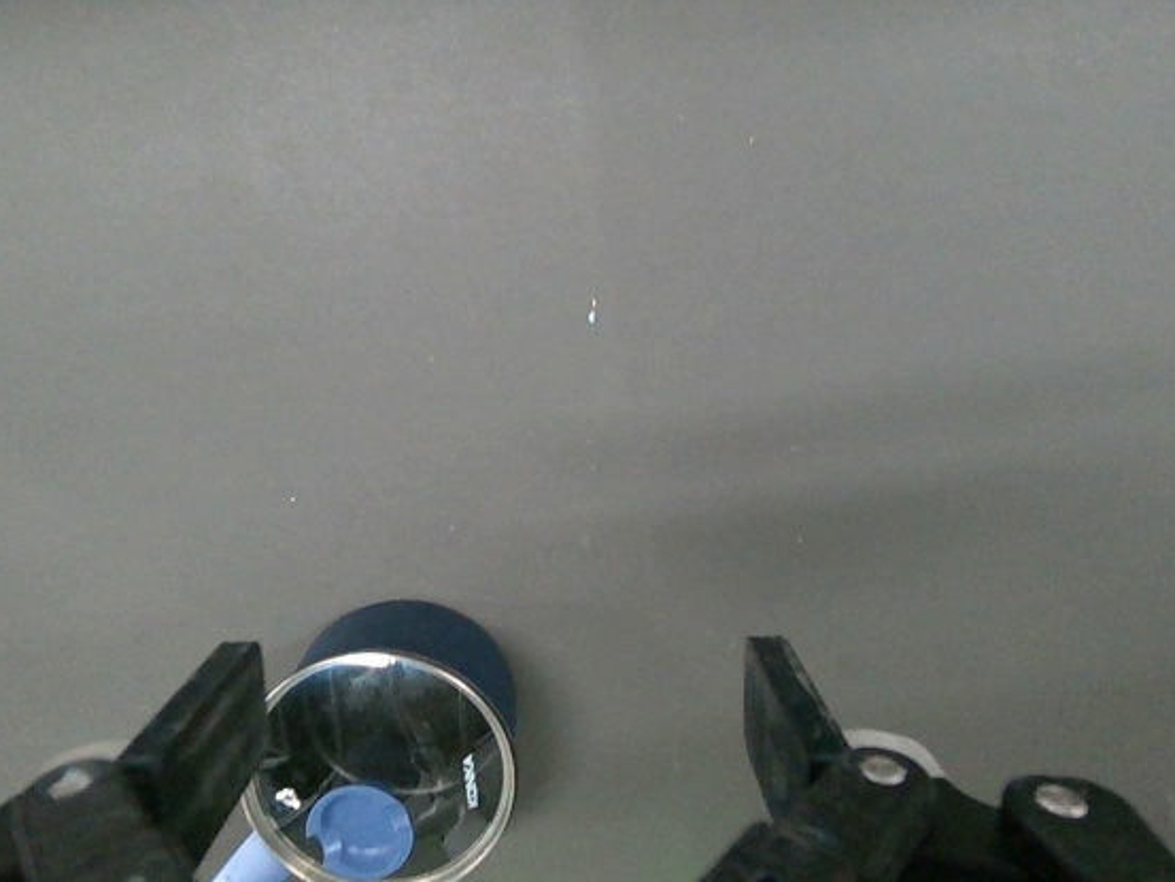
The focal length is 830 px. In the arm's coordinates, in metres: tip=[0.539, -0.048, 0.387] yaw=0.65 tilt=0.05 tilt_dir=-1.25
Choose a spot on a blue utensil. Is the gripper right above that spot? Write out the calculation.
Blue utensil: at (360, 829)
Spot straight below the gripper: (554, 392)
Gap right in the picture ≈ -0.113 m
Gap up in the picture ≈ -0.231 m
Picture right, in the arm's axes = (cos(yaw), sin(yaw)) = (cos(0.65), sin(0.65)) = (0.796, 0.605)
Picture up, in the arm's axes = (-sin(yaw), cos(yaw)) = (-0.605, 0.796)
Move = gap right * picture right + gap up * picture up = -0.113 * (0.796, 0.605) + (-0.231) * (-0.605, 0.796) = (0.050, -0.252) m
Goal = tip + move = (0.539, -0.048) + (0.050, -0.252) = (0.589, -0.300) m
Length of the move = sqrt(0.050^2 + (-0.252)^2) = 0.257 m
Lined up (within 0.02 m)? 0.257 >= 0.02, so no
